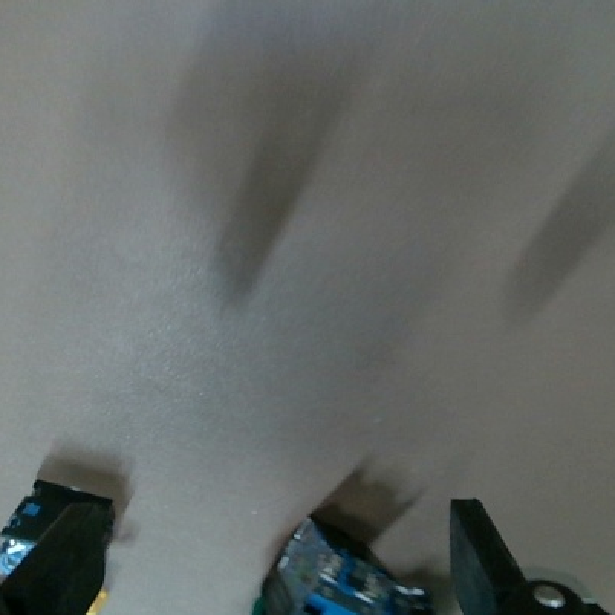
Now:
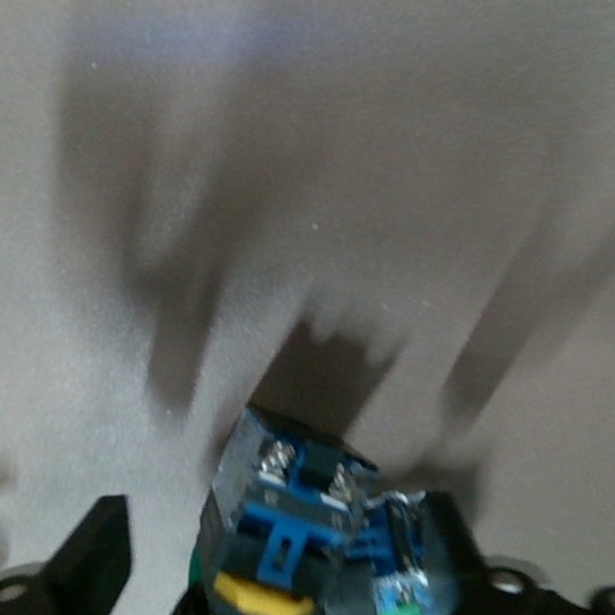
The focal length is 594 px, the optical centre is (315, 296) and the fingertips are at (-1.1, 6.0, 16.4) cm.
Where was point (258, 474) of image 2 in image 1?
[320, 574]
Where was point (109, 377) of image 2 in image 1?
[217, 484]
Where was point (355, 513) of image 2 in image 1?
[376, 606]
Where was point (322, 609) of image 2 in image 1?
out of view
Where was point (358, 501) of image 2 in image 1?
[379, 597]
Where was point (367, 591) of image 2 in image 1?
out of view
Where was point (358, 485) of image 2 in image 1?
[381, 587]
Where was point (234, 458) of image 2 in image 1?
[300, 556]
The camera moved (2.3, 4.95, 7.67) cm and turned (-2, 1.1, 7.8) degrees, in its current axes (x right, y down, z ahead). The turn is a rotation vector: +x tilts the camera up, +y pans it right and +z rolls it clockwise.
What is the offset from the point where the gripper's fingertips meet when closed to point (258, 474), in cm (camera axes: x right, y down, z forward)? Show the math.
Same point in image 1: (320, 574)
Lens distortion: small
Corrected for the turn = (320, 574) rotated by (2, -1.1, -7.8) degrees = (344, 547)
Parallax in x = 344 - 258 = 86 px
Pixels from centre = 344 - 315 = 29 px
Depth = (focal length × move right - pixels from centre × move ahead) / parallax = (594 × 2.3 - 29 × 7.67) / 86 = (1366.2 - 222.43) / 86 = 1143.77 / 86 = 13.3 cm
Right of the camera = (x - centre x) × depth / focal length = (258 - 315) × 13.3 / 594 = -1.3 cm
Down from the camera = (y - centre y) × depth / focal length = (474 - 296) × 13.3 / 594 = 4.0 cm
Offset = (right, down, depth) - fingertips = (-1.3, 4.0, 13.3) - (-1.1, 6.0, 16.4) = (-0.2, -2.0, -3.1) cm
Between the fingers? no
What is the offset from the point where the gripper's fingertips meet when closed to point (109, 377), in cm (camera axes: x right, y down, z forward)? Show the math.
Same point in image 1: (217, 484)
Lens distortion: small
Corrected for the turn = (217, 484) rotated by (2, -1.1, -7.8) degrees = (231, 474)
Parallax in x = 231 - 109 = 122 px
Pixels from centre = 231 - 315 = -84 px
Depth = (focal length × move right - pixels from centre × move ahead) / parallax = (594 × 2.3 - (-84) × 7.67) / 122 = (1366.2 - (-644.28)) / 122 = 2010.48 / 122 = 16.5 cm
Right of the camera = (x - centre x) × depth / focal length = (109 - 315) × 16.5 / 594 = -5.7 cm
Down from the camera = (y - centre y) × depth / focal length = (377 - 296) × 16.5 / 594 = 2.2 cm
Offset = (right, down, depth) - fingertips = (-5.7, 2.2, 16.5) - (-1.1, 6.0, 16.4) = (-4.6, -3.8, 0.1) cm
Between the fingers? no
